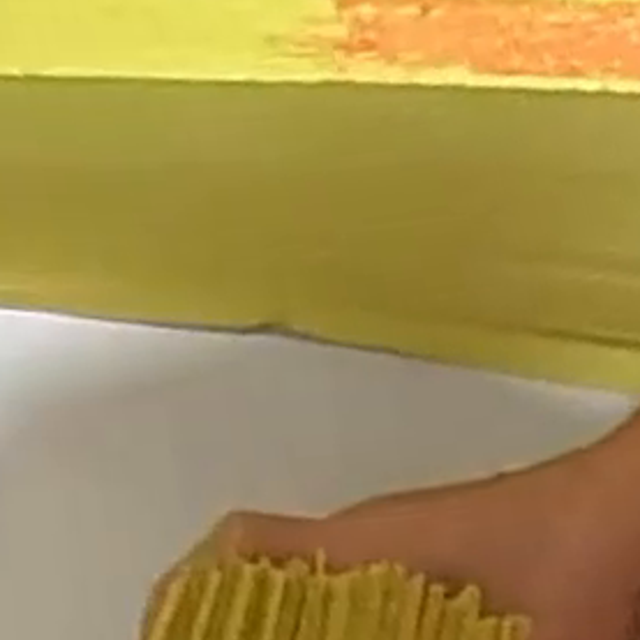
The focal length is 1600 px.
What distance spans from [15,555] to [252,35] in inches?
7.45

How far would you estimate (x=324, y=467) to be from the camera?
49.9 centimetres

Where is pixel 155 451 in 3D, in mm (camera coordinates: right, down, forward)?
(-50, 40, 498)

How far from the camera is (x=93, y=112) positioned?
39.9 centimetres

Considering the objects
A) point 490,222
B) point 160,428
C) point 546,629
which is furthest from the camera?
point 160,428

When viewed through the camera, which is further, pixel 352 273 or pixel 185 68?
pixel 352 273

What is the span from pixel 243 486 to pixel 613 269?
0.137m

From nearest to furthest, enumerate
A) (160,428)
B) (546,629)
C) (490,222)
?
(546,629) < (490,222) < (160,428)

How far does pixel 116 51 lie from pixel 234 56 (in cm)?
2.9

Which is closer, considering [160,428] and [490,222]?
[490,222]

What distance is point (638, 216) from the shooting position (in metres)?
0.414

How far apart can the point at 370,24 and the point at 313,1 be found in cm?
1.6

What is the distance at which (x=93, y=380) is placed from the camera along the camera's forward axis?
0.500 metres

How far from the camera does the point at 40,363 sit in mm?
503

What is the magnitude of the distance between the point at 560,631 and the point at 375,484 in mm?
126

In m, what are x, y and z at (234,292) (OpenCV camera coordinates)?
(-0.025, -0.008, 0.479)

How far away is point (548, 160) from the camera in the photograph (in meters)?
0.398

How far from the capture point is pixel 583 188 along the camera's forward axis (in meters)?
0.407

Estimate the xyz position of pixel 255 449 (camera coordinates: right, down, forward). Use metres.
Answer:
(-0.020, 0.039, 0.499)

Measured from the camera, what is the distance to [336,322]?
48.6 centimetres

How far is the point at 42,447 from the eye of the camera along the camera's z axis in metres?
0.496

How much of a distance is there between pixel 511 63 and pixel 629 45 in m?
0.029
